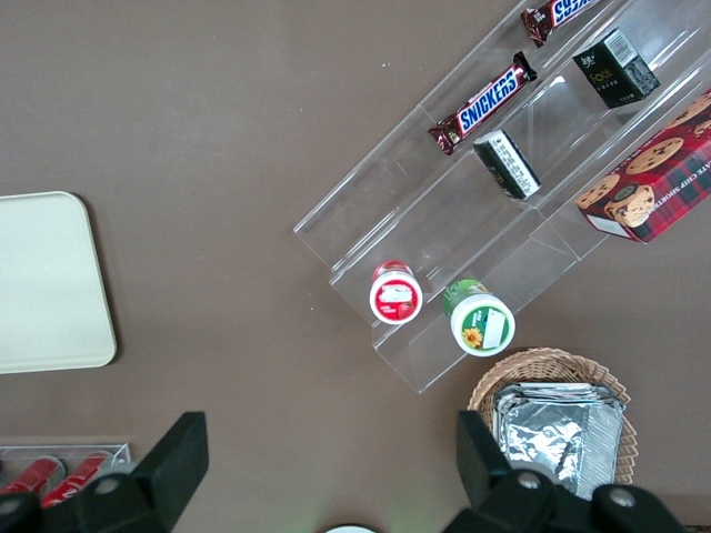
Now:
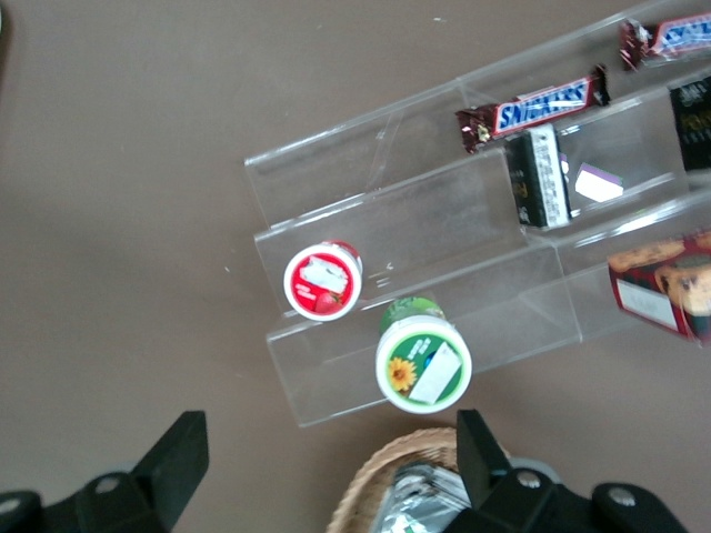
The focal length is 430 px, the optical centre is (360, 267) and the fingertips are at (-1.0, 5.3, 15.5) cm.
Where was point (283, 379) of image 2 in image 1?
[395, 369]
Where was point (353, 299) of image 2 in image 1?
[420, 300]
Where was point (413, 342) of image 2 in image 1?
[472, 316]
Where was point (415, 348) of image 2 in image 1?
[474, 318]
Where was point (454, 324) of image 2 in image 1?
[491, 291]
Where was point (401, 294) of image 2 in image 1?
[449, 282]
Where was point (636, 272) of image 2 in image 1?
[593, 207]
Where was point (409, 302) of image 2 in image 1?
[456, 286]
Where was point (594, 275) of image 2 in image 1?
[572, 211]
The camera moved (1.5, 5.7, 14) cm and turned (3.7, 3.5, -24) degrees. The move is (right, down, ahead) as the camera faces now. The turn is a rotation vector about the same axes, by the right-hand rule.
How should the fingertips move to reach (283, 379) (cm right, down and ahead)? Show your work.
Match in image 1: (395, 369)
Lens distortion: small
With the camera's turn undone = (395, 369) rotated by (-3.7, -3.5, 24) degrees = (319, 398)
Shift in x = 319 - 283 = 36 px
Pixels from centre = 319 - 360 = -41 px
Depth = (focal length * move right - pixels from centre * move ahead) / shift = (430 * 1.5 - (-41) * 14) / 36 = (645 - (-574)) / 36 = 1219 / 36 = 33.9 cm
Right of the camera = (x - centre x) * depth / focal length = (283 - 360) * 33.9 / 430 = -6.1 cm
Down from the camera = (y - centre y) * depth / focal length = (379 - 267) * 33.9 / 430 = 8.8 cm
From the fingertips = (right, down, depth) - fingertips = (-6.1, 8.8, 33.9) - (-1.0, 5.3, 15.5) = (-5.1, 3.5, 18.4) cm
Between the fingers? no
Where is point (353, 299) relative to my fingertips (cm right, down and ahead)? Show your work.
Match in image 1: (420, 300)
Lens distortion: small
With the camera's turn undone = (420, 300) rotated by (-3.7, -3.5, 24) degrees = (370, 343)
Shift in y = 343 - 299 = 44 px
Pixels from centre = 343 - 267 = 76 px
Depth = (focal length * move down - pixels from centre * move ahead) / shift = (430 * 5.7 - 76 * 14) / 44 = (2451 - 1064) / 44 = 1387 / 44 = 31.5 cm
Right of the camera = (x - centre x) * depth / focal length = (353 - 360) * 31.5 / 430 = -0.5 cm
Down from the camera = (y - centre y) * depth / focal length = (299 - 267) * 31.5 / 430 = 2.3 cm
From the fingertips = (right, down, depth) - fingertips = (-0.5, 2.3, 31.5) - (-1.0, 5.3, 15.5) = (0.5, -3.0, 16.0) cm
Between the fingers? no
